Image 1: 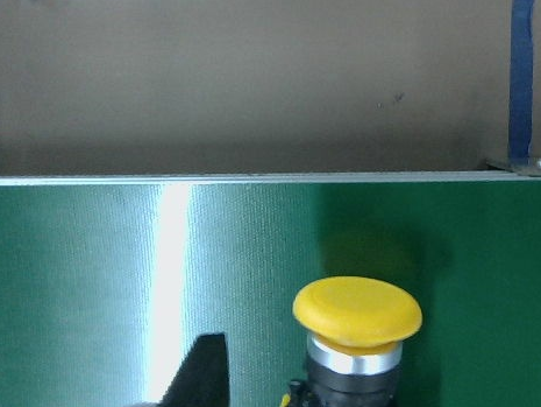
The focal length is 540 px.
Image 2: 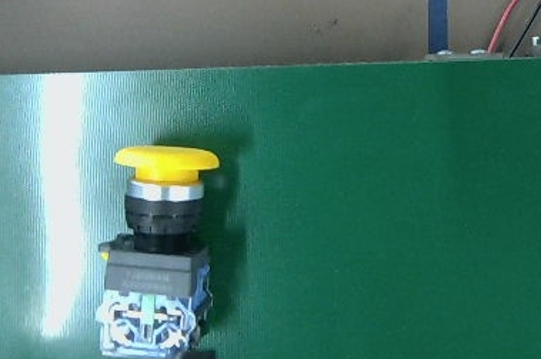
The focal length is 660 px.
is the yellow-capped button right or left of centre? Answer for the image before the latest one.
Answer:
Right.
